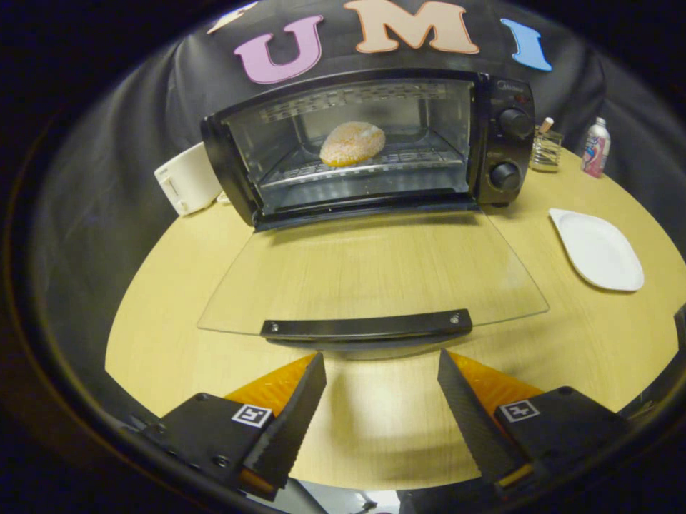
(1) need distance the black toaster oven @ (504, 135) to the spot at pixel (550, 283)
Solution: 178 mm
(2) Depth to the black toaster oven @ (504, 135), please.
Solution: 158 mm
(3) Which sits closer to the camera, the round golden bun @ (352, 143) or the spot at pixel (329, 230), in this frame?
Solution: The round golden bun @ (352, 143)
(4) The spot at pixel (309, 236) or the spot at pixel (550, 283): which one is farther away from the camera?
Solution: The spot at pixel (309, 236)
